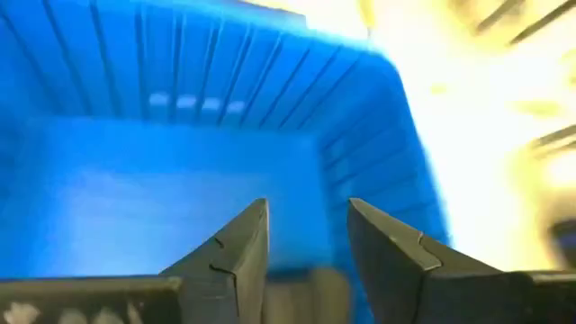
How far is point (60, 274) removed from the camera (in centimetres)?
29.4

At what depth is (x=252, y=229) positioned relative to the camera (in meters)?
0.077

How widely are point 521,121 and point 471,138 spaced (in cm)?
70.4

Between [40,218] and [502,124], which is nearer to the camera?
[40,218]

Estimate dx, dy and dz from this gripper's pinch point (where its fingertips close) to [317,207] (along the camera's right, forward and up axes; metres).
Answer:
(0.034, 0.325, -0.051)

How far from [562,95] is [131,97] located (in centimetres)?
373.0

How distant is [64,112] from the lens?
13.59 inches

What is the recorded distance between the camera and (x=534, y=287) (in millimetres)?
37

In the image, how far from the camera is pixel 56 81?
301 millimetres

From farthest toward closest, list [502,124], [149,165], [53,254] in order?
[502,124] > [149,165] > [53,254]

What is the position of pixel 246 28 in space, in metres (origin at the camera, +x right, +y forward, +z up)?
(-0.038, 0.271, 0.123)

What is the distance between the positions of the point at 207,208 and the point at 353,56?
0.833 feet

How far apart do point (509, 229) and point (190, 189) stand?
2.148m

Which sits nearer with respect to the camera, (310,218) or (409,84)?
(409,84)

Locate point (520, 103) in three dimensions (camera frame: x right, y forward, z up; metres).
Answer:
(1.969, 2.440, 0.480)

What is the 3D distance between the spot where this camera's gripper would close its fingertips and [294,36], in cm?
22.5

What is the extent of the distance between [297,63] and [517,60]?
10.866 feet

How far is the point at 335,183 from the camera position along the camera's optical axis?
0.422 m

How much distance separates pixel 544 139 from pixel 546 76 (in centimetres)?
96.0

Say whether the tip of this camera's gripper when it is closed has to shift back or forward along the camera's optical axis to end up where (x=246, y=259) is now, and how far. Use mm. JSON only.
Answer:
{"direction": "back", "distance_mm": 46}

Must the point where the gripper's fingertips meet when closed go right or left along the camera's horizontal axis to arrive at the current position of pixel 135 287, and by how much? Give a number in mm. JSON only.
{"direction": "left", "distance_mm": 28}

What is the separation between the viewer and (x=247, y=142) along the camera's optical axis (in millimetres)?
432

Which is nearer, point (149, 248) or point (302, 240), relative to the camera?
point (149, 248)

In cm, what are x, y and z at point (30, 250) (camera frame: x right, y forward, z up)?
(-26.0, 29.3, -9.1)

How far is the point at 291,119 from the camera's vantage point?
42.7 centimetres

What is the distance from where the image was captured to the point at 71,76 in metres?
0.299

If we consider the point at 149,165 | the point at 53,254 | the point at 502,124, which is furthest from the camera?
the point at 502,124
